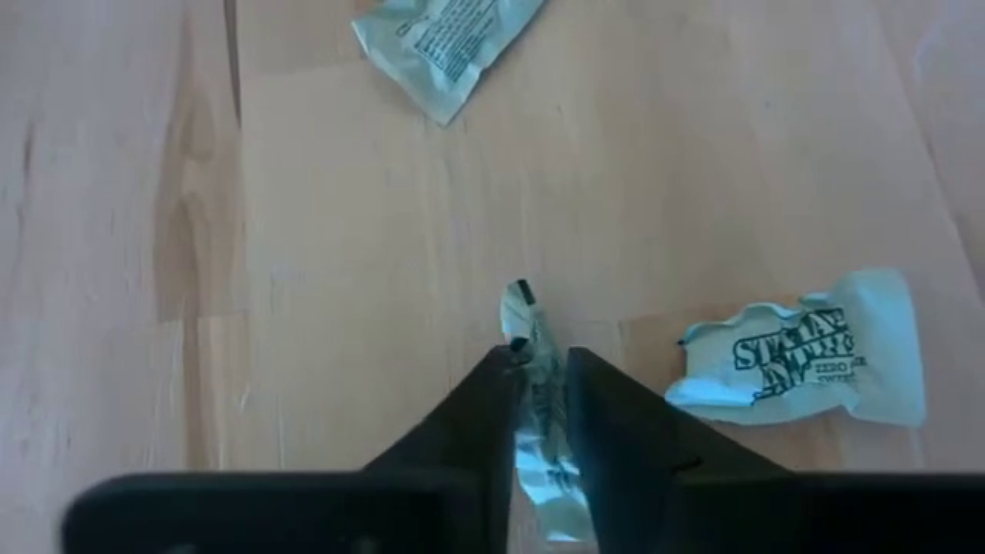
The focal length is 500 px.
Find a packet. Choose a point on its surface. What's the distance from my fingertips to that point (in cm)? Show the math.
Where the fingertips would meet: pixel (543, 369), depth ≈ 11.0 cm
Packet: pixel (785, 362), depth ≈ 10.3 cm
Ahead = object depth - fingertip depth = 10.3 - 11.0 = -0.7 cm
Right of the fingertips ≈ 5.0 cm
Down from the fingertips ≈ -0.2 cm
Total distance = √(ahead² + right² + down²) = √((-0.7)² + 5.0² + (-0.2)²) = 5.1 cm
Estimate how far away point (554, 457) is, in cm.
10.0
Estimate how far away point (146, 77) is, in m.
0.129
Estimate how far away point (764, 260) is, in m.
0.118
